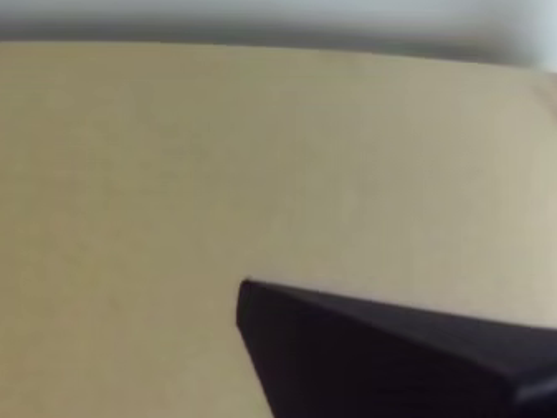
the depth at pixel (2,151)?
36 cm
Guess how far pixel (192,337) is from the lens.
34 cm
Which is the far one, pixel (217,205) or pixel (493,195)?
Pixel (493,195)
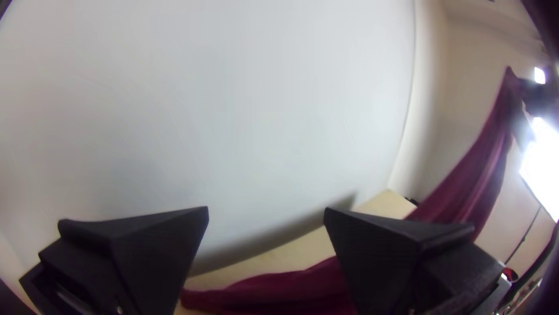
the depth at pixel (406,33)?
61 cm
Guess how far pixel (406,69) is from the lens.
70 cm
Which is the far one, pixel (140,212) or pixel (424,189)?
Pixel (424,189)
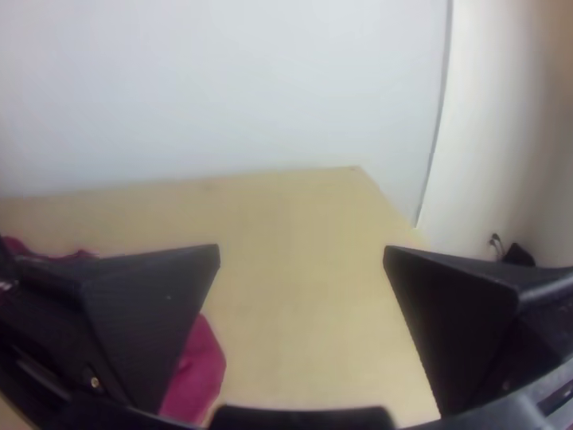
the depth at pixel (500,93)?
63 cm
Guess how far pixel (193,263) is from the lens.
9 cm
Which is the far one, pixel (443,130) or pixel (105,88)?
Pixel (443,130)
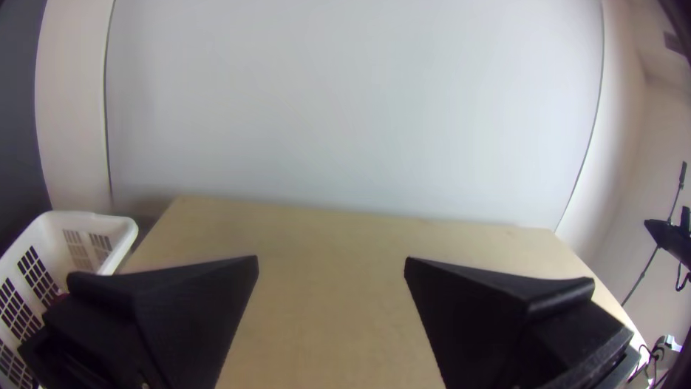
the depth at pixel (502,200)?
80 cm
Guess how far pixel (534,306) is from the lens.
4 cm
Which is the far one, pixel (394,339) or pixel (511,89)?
Pixel (511,89)
